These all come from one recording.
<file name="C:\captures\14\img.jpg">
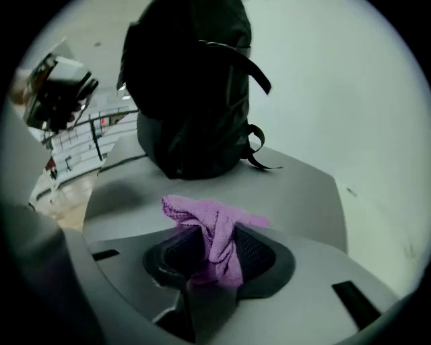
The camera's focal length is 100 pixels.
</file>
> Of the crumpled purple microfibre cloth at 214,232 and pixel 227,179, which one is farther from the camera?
Pixel 227,179.
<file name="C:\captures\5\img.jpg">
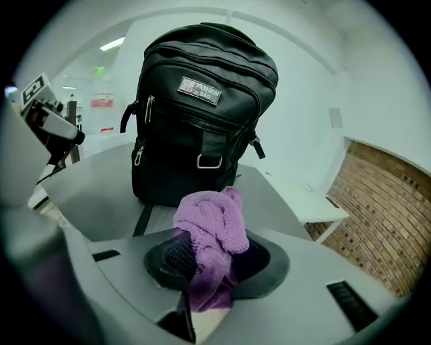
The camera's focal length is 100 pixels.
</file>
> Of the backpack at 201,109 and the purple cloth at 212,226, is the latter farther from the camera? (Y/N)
N.
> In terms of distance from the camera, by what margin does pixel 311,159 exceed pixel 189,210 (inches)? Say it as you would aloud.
Thirty-one inches.
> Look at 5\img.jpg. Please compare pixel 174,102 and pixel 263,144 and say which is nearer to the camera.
Pixel 174,102.
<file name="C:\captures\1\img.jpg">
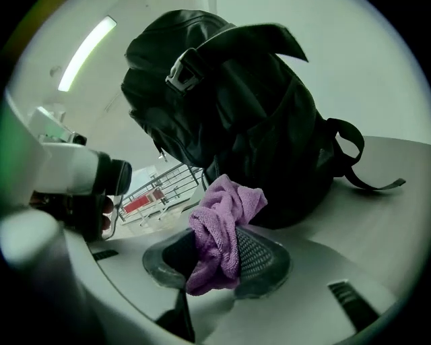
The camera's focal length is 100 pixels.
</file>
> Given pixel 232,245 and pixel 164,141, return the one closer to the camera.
Pixel 232,245.
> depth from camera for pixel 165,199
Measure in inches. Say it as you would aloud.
One hundred thirty-one inches.
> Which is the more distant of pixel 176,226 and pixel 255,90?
Pixel 176,226.
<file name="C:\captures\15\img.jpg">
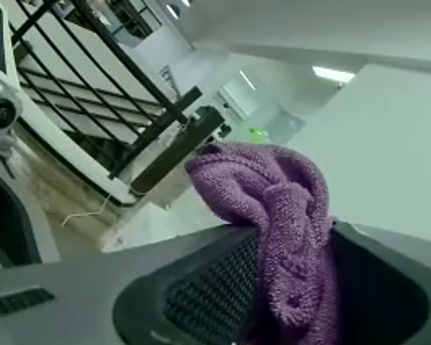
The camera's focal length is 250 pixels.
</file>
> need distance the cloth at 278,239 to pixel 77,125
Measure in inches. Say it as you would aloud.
One hundred twenty-one inches.
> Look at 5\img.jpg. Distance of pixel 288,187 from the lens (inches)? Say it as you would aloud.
Twenty-six inches.
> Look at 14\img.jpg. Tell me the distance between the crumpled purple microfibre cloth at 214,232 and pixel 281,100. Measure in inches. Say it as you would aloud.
Twenty-seven inches.
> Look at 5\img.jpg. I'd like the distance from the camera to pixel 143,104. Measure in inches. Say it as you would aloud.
Five inches.
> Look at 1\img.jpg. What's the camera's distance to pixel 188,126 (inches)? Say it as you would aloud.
Six inches.
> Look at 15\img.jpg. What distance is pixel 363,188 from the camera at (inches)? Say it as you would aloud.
Thirty inches.
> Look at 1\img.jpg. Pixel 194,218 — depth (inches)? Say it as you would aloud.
Three inches.
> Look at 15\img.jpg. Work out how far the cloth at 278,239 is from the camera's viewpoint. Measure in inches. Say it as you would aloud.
Three inches.
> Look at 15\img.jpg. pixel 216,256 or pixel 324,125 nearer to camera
Pixel 216,256.
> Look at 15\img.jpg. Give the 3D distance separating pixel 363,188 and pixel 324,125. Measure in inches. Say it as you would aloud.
Seventeen inches.
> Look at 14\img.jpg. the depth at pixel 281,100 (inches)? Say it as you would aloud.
Seventeen inches.
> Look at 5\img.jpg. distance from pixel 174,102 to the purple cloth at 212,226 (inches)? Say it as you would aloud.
Seven inches.
